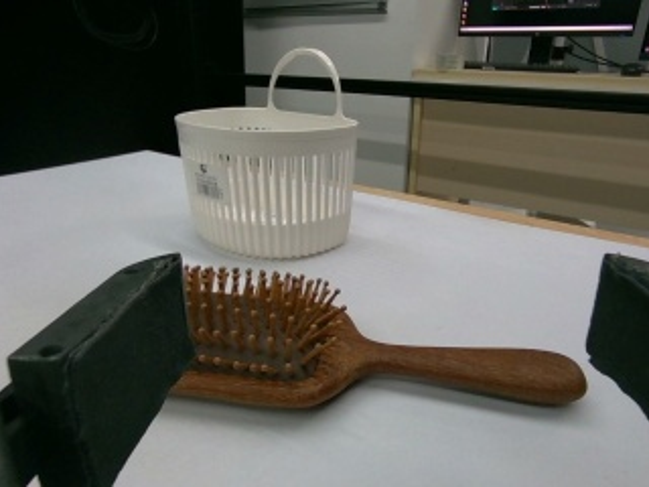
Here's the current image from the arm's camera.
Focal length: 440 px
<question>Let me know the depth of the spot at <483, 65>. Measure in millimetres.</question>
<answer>approx. 1517 millimetres</answer>
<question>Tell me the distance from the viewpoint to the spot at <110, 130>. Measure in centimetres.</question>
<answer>approx. 104.3 centimetres</answer>
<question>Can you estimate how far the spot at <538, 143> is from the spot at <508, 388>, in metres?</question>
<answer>approx. 1.326 metres</answer>
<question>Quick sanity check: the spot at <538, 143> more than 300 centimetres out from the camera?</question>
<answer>no</answer>
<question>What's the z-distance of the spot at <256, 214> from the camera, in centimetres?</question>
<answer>approx. 33.4 centimetres</answer>
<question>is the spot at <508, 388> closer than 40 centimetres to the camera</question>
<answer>yes</answer>
